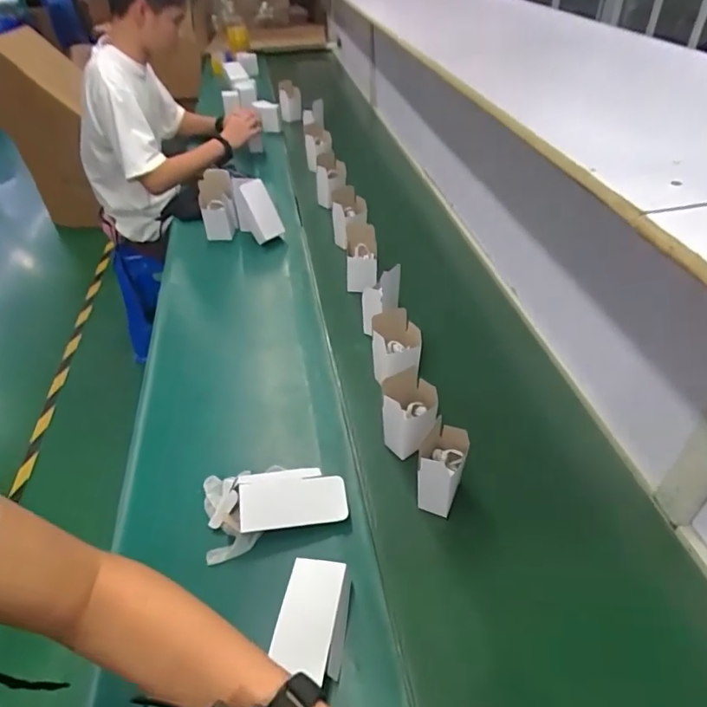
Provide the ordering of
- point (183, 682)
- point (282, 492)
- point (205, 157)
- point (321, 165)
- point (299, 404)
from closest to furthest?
point (183, 682), point (282, 492), point (299, 404), point (321, 165), point (205, 157)

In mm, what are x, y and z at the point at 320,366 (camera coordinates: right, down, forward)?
(-63, 25, 965)

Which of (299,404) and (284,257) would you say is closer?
(299,404)

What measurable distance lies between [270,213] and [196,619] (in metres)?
1.104

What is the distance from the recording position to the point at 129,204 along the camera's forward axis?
174.8cm

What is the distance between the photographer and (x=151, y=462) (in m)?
1.145

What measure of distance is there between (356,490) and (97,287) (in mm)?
2354

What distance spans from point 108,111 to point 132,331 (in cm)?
85.4

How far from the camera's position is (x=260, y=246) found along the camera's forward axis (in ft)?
4.406

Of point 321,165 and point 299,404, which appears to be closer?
point 299,404

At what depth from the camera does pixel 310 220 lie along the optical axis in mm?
1476

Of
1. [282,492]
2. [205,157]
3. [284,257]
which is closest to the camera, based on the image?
[282,492]

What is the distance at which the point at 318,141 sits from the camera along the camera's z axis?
1662mm

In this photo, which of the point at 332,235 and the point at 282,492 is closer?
the point at 282,492

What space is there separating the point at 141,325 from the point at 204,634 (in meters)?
1.815

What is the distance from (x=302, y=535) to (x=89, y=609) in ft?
1.145

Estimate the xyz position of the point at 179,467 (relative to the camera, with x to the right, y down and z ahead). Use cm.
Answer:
(-38.0, 24.9, 111.4)

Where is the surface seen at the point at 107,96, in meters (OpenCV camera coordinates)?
(-0.714, -0.746, 1.480)

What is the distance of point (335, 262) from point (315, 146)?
0.532 metres

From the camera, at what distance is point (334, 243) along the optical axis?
1.346 m

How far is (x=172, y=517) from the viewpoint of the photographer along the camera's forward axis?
3.601 ft

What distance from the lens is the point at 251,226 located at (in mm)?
1337

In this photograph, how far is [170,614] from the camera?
14.87 inches
